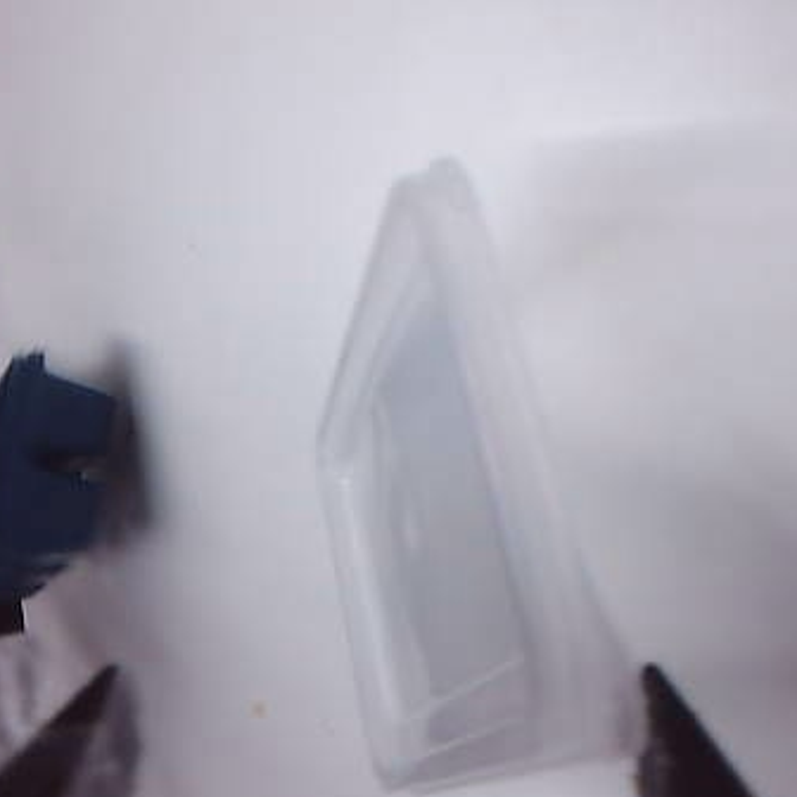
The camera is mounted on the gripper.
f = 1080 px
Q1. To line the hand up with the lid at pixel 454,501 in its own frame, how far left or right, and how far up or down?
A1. You'd move 0.3 cm right and 5.5 cm down.

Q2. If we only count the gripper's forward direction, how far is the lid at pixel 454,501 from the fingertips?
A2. About 7.9 cm along the axis.

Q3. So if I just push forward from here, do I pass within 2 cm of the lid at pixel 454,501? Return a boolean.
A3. false

